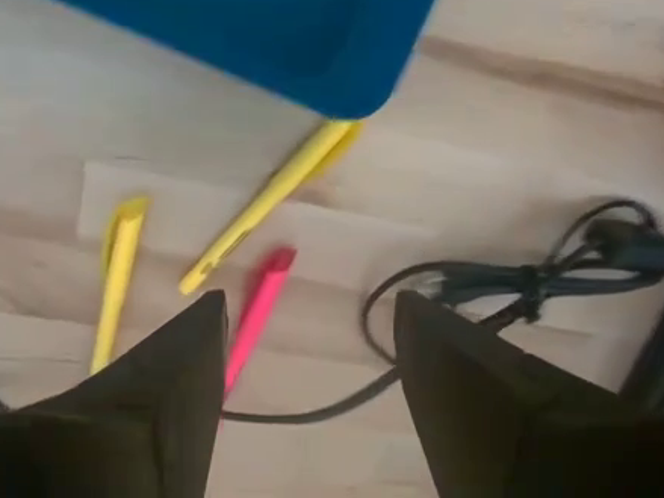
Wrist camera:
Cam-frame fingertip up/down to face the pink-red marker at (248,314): Down.
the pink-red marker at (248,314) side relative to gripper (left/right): Left.
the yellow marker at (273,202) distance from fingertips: 14.2 centimeters.
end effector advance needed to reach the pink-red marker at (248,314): 13.9 centimeters.
